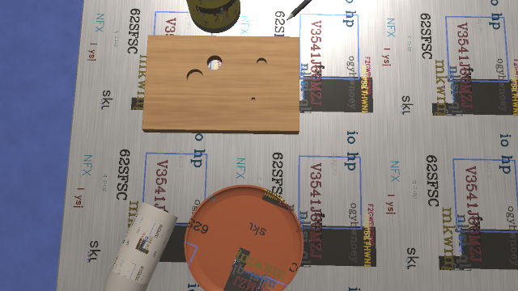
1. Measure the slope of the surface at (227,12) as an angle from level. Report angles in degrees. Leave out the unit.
90
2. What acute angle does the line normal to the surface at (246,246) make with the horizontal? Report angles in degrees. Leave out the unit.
90
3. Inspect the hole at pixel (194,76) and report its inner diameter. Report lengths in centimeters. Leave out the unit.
2.1
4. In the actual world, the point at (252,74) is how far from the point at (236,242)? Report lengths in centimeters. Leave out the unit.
20.4
